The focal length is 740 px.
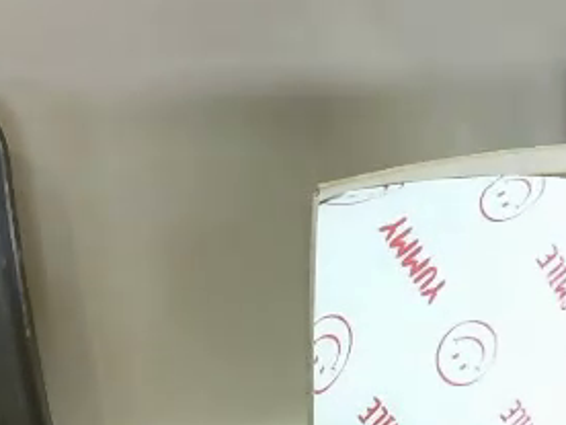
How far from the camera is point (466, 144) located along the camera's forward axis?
34.7cm

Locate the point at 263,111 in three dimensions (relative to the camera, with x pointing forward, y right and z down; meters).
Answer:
(0.338, -0.009, -0.046)

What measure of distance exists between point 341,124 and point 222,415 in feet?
0.49

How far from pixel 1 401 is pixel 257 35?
0.699 ft

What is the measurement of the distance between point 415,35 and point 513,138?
6.9 cm

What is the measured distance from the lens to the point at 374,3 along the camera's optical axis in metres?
0.34

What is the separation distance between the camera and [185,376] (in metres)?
0.35

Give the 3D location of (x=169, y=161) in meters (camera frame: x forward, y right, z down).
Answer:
(0.337, -0.052, -0.024)

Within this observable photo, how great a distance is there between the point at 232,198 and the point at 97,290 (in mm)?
77

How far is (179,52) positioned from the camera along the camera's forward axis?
0.33 meters

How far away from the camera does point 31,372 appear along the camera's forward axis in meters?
0.34

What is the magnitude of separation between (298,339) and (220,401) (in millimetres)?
49

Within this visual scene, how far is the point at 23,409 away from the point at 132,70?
17.0cm

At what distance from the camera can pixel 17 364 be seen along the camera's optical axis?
0.34 meters

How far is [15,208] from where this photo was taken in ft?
1.09

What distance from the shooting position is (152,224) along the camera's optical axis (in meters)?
0.34

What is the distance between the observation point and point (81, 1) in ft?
1.07

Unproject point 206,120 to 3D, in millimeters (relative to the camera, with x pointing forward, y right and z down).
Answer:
(336, -35, -42)
